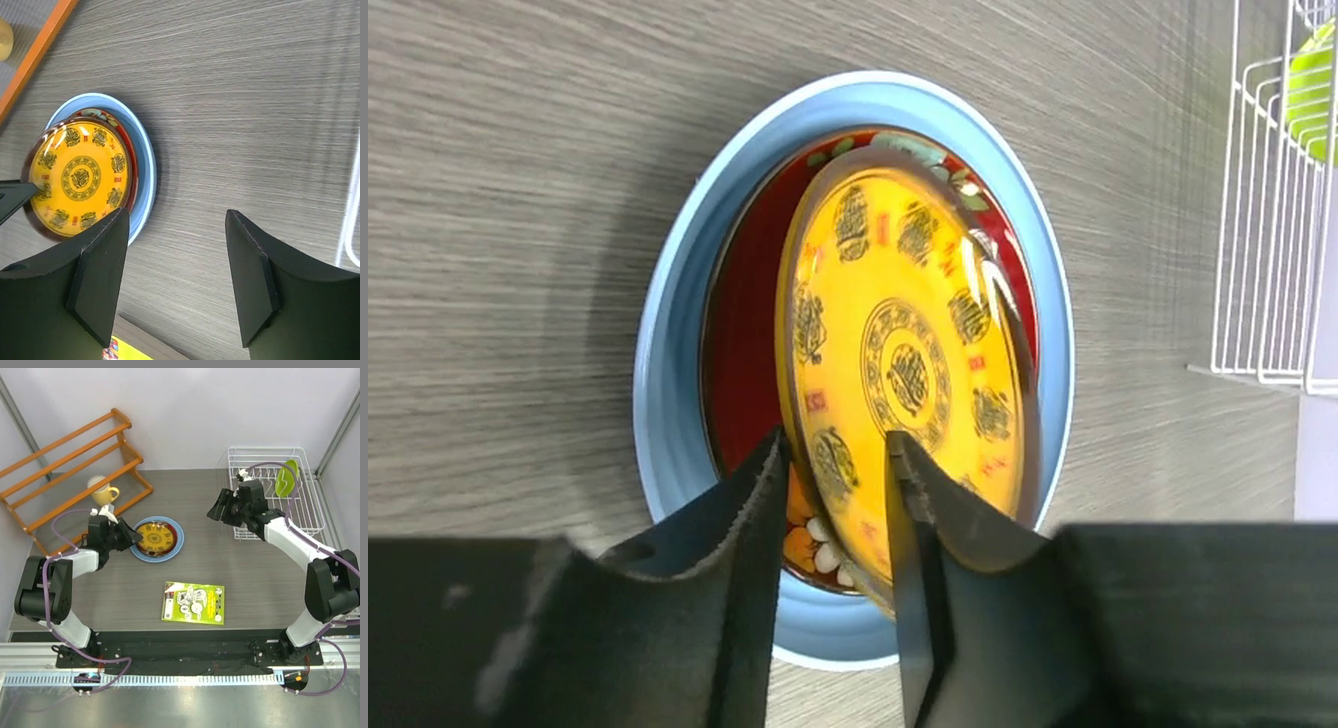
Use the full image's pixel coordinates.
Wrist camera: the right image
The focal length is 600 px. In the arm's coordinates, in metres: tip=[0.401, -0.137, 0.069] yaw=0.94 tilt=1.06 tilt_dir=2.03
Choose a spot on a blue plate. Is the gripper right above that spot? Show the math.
Blue plate: at (671, 394)
Where the gripper would land: (811, 436)
Gap right in the image ~ -0.031 m
Gap up in the image ~ 0.011 m
Image right, in the arm's axes = (cos(yaw), sin(yaw)) = (cos(0.94), sin(0.94)) = (0.590, 0.808)
Image up, in the arm's axes = (-sin(yaw), cos(yaw)) = (-0.808, 0.590)
Move = gap right * image right + gap up * image up = -0.031 * (0.590, 0.808) + 0.011 * (-0.808, 0.590) = (-0.027, -0.019) m
Goal = tip + move = (0.401, -0.137) + (-0.027, -0.019) = (0.374, -0.156) m
Distance to move = sqrt((-0.027)**2 + (-0.019)**2) = 0.033 m
Lined up (within 0.02 m)? 0.033 >= 0.02, so no
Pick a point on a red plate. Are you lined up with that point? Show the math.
Red plate: at (739, 349)
Where the gripper would land: (811, 436)
Gap right in the image ~ -0.015 m
Gap up in the image ~ 0.022 m
Image right, in the arm's axes = (cos(yaw), sin(yaw)) = (cos(0.94), sin(0.94)) = (0.590, 0.808)
Image up, in the arm's axes = (-sin(yaw), cos(yaw)) = (-0.808, 0.590)
Move = gap right * image right + gap up * image up = -0.015 * (0.590, 0.808) + 0.022 * (-0.808, 0.590) = (-0.027, 0.001) m
Goal = tip + move = (0.401, -0.137) + (-0.027, 0.001) = (0.374, -0.136) m
Distance to move = sqrt((-0.027)**2 + 0.001**2) = 0.027 m
Lined up (within 0.02 m)? 0.027 >= 0.02, so no
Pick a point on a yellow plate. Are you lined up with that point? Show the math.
Yellow plate: at (899, 349)
Where the gripper would land: (811, 436)
Gap right in the image ~ 0.048 m
Gap up in the image ~ 0.024 m
Image right, in the arm's axes = (cos(yaw), sin(yaw)) = (cos(0.94), sin(0.94)) = (0.590, 0.808)
Image up, in the arm's axes = (-sin(yaw), cos(yaw)) = (-0.808, 0.590)
Move = gap right * image right + gap up * image up = 0.048 * (0.590, 0.808) + 0.024 * (-0.808, 0.590) = (0.009, 0.053) m
Goal = tip + move = (0.401, -0.137) + (0.009, 0.053) = (0.410, -0.084) m
Distance to move = sqrt(0.009**2 + 0.053**2) = 0.054 m
Lined up (within 0.02 m)? 0.054 >= 0.02, so no
